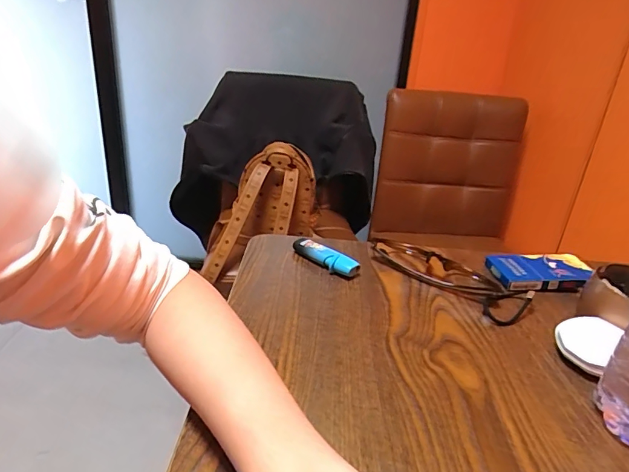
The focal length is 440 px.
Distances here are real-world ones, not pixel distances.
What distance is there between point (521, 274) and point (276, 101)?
1.054 m

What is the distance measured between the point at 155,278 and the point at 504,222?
1323 mm

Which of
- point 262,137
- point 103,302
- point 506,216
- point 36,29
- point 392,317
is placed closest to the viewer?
point 103,302

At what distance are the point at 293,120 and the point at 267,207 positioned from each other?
374 millimetres

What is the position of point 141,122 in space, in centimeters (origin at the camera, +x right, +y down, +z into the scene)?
(-68.0, -44.7, 171.9)

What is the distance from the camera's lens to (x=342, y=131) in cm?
131.3

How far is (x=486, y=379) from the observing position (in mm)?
331

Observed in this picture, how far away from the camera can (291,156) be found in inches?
41.70

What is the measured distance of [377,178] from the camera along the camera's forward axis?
4.447 ft

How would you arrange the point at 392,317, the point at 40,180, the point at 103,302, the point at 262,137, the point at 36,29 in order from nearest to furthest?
the point at 40,180 < the point at 103,302 < the point at 392,317 < the point at 262,137 < the point at 36,29

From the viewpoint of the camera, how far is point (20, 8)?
1500mm

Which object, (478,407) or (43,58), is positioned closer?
(478,407)

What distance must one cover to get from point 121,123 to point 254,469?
1783 mm

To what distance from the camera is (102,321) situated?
291mm

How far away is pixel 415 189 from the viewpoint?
1.354m

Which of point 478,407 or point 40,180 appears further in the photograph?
point 478,407

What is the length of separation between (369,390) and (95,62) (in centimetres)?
174.9

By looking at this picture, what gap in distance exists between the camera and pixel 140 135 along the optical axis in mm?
1726

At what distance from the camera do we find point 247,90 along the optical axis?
1386 mm

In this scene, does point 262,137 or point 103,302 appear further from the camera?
point 262,137

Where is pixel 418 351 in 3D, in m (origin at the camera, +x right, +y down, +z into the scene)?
(0.084, 0.093, 0.352)

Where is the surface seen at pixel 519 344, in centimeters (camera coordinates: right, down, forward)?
(17.6, 9.2, 37.4)

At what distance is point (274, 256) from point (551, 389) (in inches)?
11.26
